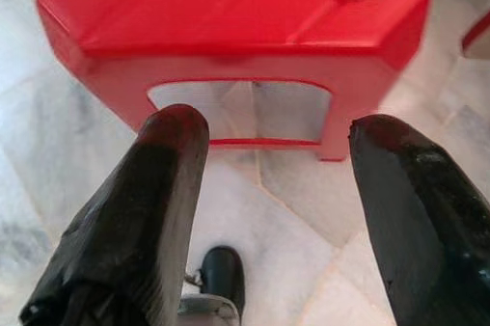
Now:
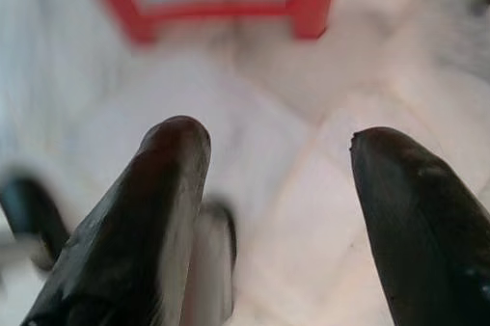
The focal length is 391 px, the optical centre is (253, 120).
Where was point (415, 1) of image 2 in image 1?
[438, 127]
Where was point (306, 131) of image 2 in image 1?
[328, 252]
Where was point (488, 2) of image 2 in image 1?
out of view
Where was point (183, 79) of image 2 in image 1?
[210, 193]
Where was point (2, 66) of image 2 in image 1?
[41, 169]
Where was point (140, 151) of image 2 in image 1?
on the gripper
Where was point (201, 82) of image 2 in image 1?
[227, 197]
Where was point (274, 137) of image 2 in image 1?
[296, 257]
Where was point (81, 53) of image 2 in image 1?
[115, 161]
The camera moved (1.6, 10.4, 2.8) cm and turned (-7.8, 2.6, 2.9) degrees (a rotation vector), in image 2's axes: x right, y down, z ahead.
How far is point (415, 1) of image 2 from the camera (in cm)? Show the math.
In image 1: (438, 127)
Lens distortion: small
With the camera's turn undone = (438, 127) rotated by (7.8, -2.6, -2.9) degrees = (417, 65)
Disparity in y = 65 − 1 = 64 px
Pixels from centre = 65 − 120 = -55 px
Depth = (focal length × move down − pixels from centre × move ahead) / disparity = (391 × 10.4 − (-55) × 2.8) / 64 = (4066.4 − (-154)) / 64 = 4220.4 / 64 = 65.9 cm
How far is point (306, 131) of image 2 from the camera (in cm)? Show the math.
In image 1: (328, 252)
Lens distortion: small
With the camera's turn undone = (328, 252) rotated by (7.8, -2.6, -2.9) degrees = (312, 191)
Disparity in y = 191 − 131 = 60 px
Pixels from centre = 191 − 120 = 71 px
Depth = (focal length × move down − pixels from centre × move ahead) / disparity = (391 × 10.4 − 71 × 2.8) / 60 = (4066.4 − 198.8) / 60 = 3867.6 / 60 = 64.5 cm
